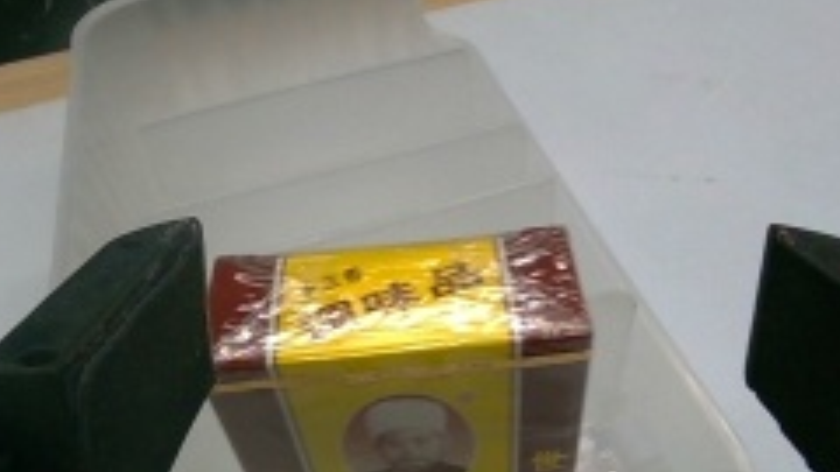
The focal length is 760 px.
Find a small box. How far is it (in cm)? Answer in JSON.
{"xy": [404, 351], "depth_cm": 11.3}
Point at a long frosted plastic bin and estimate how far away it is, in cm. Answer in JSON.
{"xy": [285, 113], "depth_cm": 27.3}
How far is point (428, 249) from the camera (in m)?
0.125
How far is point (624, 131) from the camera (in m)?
0.337
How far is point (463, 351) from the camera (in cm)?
11.3
